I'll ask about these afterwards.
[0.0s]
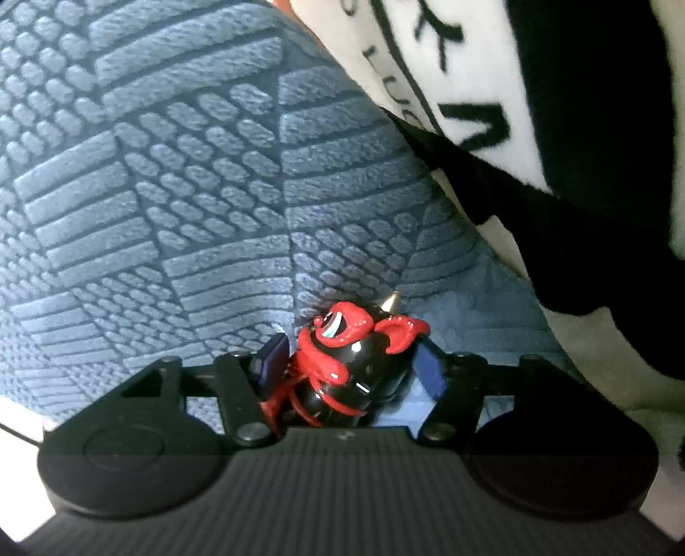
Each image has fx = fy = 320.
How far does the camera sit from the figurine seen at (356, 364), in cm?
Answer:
~12.0 cm.
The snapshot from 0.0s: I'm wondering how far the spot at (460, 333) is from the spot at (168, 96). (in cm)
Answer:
~16.4 cm.
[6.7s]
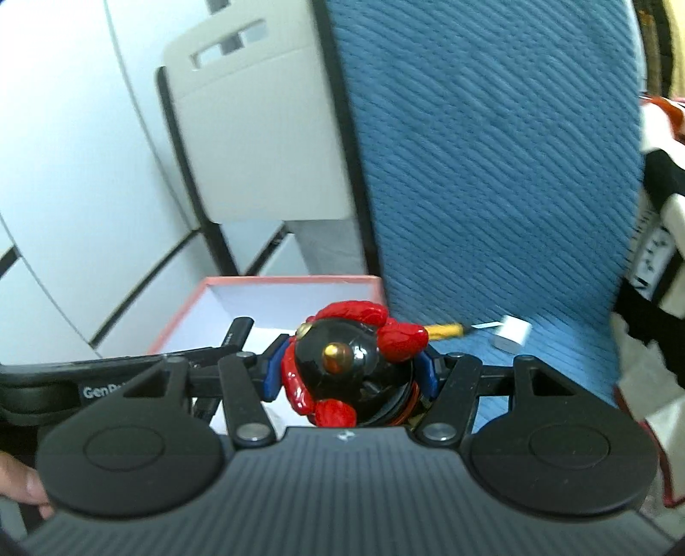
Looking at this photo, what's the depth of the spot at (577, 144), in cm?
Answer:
~25.9 cm.
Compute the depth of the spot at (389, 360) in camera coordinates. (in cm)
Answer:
~11.6 cm.
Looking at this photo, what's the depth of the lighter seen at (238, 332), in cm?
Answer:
~20.4 cm.
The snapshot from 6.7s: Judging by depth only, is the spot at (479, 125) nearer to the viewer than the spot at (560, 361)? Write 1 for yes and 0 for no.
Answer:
1
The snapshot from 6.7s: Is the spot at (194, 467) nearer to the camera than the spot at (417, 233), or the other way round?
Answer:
The spot at (194, 467).
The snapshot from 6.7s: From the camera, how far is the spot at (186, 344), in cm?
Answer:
~44.9 cm.
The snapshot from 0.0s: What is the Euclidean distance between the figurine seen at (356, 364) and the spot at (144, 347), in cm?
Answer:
~12.9 cm.
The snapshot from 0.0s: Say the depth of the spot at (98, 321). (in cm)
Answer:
~13.3 cm.
